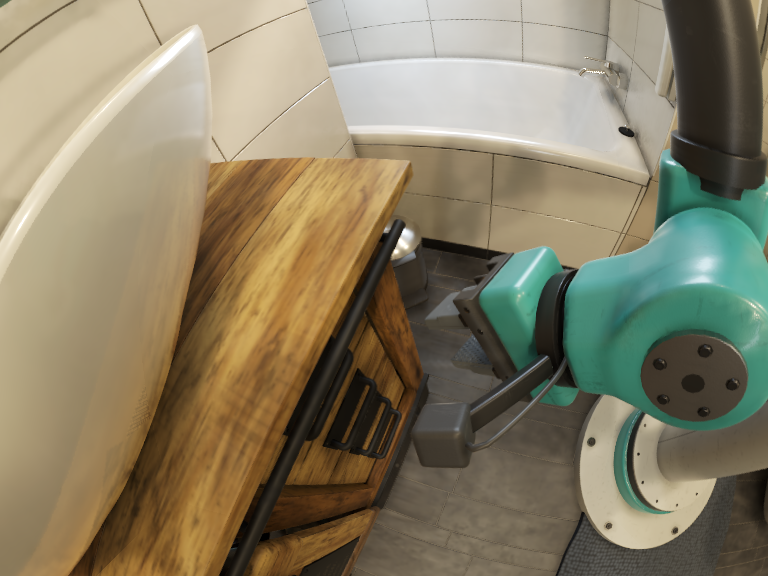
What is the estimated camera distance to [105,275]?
95mm

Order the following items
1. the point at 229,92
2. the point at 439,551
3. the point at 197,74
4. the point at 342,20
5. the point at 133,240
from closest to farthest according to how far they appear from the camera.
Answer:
the point at 133,240 < the point at 197,74 < the point at 229,92 < the point at 439,551 < the point at 342,20

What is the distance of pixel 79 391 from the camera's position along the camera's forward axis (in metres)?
0.082

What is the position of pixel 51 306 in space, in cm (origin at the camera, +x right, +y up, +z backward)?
(-12.0, -0.7, -6.7)

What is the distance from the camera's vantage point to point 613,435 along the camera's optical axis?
60.7 centimetres

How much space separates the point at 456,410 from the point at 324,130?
763 mm

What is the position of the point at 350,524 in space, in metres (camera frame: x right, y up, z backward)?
(-0.051, -0.361, -0.381)

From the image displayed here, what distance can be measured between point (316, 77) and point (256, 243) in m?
0.585

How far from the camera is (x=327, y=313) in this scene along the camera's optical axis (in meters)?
0.215

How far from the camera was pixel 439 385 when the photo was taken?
85.1cm

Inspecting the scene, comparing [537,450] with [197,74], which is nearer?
[197,74]

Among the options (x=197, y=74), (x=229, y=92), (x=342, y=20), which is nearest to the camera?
(x=197, y=74)

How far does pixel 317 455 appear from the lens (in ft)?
1.114

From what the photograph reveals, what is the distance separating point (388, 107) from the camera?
140.6cm

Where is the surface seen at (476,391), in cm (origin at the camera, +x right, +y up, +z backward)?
(25.9, -29.0, -81.8)

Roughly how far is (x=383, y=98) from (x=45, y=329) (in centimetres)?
163.4

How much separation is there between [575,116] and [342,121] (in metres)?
0.976

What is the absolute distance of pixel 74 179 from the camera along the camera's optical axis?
69mm

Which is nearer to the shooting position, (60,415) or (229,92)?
(60,415)

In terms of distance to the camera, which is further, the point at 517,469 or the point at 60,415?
the point at 517,469

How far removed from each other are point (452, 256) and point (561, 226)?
0.409 m

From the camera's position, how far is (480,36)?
99.5 cm

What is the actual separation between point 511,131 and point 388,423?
1322mm
